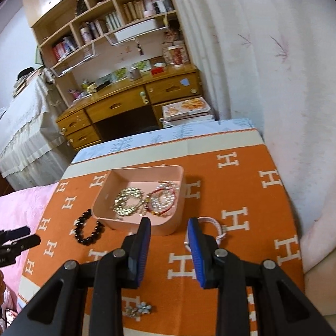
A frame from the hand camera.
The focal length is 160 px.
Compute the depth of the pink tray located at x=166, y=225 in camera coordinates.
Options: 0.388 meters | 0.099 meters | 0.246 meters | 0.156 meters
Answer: 0.246 meters
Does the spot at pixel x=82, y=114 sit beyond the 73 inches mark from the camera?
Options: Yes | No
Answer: No
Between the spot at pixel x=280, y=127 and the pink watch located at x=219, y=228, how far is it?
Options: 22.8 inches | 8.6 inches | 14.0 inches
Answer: 8.6 inches
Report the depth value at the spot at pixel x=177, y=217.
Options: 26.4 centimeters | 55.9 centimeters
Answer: 26.4 centimeters
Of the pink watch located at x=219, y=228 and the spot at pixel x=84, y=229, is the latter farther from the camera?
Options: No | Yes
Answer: Yes
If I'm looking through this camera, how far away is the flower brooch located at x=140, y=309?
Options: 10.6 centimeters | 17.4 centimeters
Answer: 17.4 centimeters
